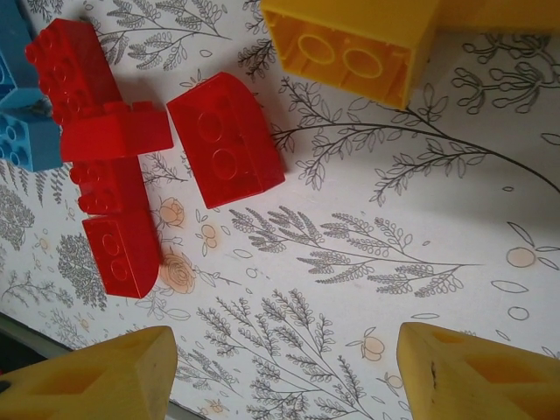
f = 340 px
### does moving the blue lego at x=30, y=136 to the red lego brick at x=219, y=118 mean bringing it closer to the camera or farther from the camera?
Closer.

### So in this shot, is the blue lego at x=30, y=136 right or left of the red lego brick at x=219, y=118?
Left.

### Quick one: the red lego brick at x=219, y=118 wider than 0.57 inches? Return a boolean.
True

